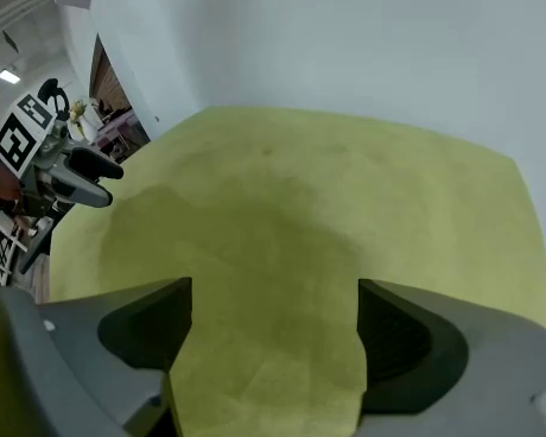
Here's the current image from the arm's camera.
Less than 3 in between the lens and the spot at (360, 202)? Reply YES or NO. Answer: NO
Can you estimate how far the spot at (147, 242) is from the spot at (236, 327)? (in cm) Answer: 16.7 cm
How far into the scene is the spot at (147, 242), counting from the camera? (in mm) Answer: 217 mm
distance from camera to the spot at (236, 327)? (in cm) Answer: 14.2 cm
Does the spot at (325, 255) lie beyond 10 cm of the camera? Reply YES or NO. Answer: YES
